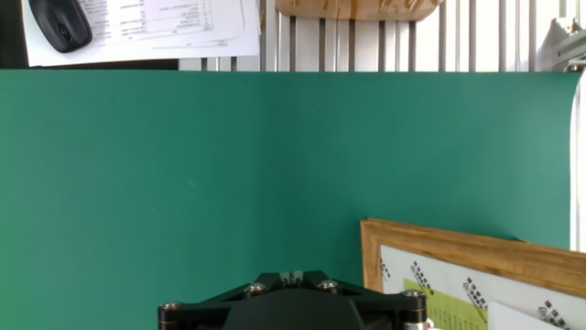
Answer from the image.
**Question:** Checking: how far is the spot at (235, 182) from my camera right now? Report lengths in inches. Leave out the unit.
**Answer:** 22

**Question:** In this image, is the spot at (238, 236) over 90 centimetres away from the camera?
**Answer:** No

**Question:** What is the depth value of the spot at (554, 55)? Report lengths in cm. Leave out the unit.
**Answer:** 55

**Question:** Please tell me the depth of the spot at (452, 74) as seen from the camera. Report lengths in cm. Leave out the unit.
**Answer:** 56

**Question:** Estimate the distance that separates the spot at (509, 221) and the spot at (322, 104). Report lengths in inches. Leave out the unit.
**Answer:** 12

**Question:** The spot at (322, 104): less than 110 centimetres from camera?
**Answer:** Yes

